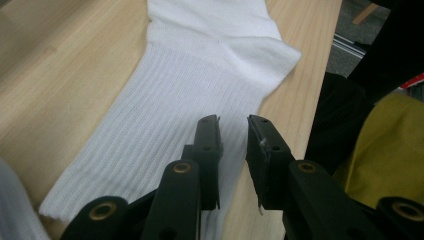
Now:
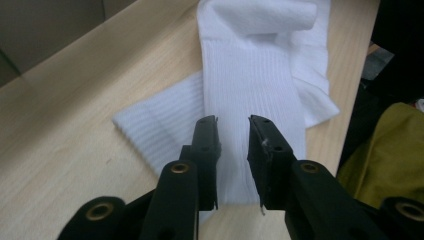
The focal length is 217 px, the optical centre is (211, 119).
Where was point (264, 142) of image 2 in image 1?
on the gripper
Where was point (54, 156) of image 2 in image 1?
out of view
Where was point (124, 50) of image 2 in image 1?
out of view
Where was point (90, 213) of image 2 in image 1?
on the gripper
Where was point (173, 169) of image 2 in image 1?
on the gripper
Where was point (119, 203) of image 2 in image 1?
on the gripper
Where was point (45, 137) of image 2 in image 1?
out of view
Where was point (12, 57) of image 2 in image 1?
out of view
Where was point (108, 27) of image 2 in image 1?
out of view
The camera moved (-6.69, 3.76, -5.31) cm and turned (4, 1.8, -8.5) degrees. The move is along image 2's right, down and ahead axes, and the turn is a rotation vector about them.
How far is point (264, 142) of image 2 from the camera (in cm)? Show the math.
In image 1: it moves with the camera, so can't triangulate
Depth by eye ~ 8.1 cm
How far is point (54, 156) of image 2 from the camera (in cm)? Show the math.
In image 1: out of view, so can't triangulate
Depth by eye ~ 10.6 cm
